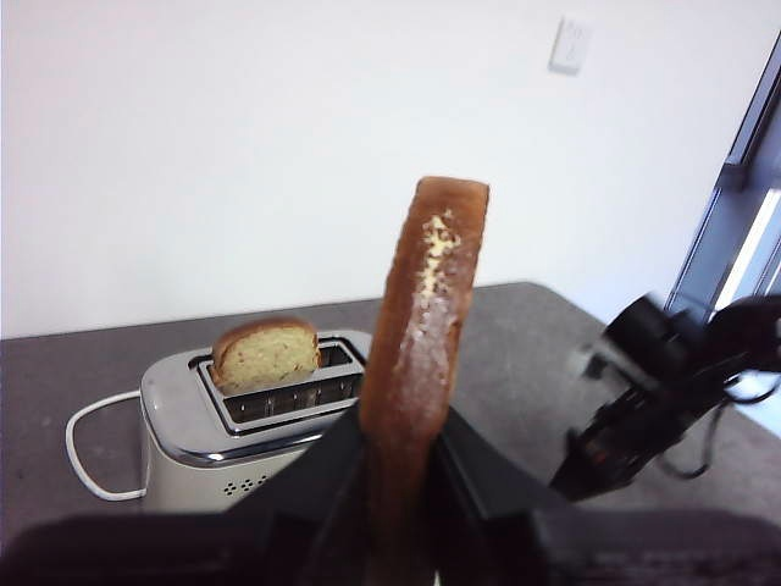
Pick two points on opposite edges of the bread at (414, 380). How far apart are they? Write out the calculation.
Real size ≈ 1.6 cm
Edges: (365, 373), (452, 387)
Apparent size = sqrt((452 - 365)^2 + (387 - 373)^2) = 88 px
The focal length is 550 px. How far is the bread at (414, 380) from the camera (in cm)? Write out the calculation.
Distance = focal length * real size / apparent size = 550 * 1.6 / 88 = 10.0 cm
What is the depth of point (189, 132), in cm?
80.0
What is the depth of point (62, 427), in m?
0.661
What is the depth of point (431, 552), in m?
0.109
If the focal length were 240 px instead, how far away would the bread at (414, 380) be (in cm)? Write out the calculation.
Distance = focal length * real size / apparent size = 240 * 1.6 / 88 = 4.4 cm
